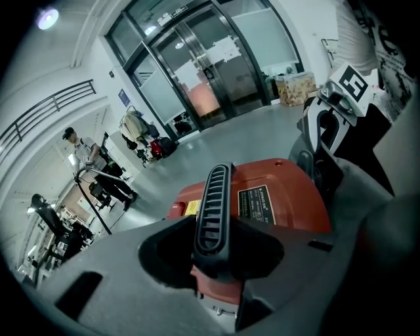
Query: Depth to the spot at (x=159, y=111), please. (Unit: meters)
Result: 2.36m
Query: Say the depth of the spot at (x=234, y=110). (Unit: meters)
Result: 2.00m
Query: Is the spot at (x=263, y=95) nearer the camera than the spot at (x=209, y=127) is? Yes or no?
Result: Yes
